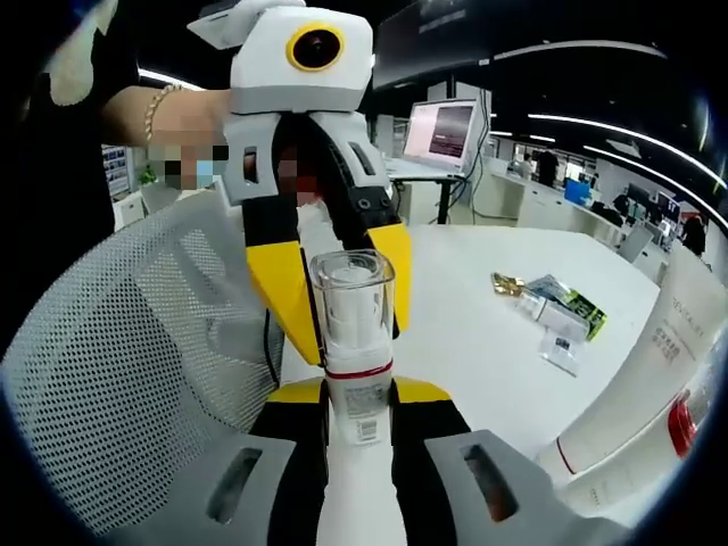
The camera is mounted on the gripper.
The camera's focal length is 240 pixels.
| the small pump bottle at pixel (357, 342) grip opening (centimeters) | 2.7 |
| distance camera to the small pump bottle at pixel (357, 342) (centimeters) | 8.4 |
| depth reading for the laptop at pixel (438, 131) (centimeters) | 64.6 |
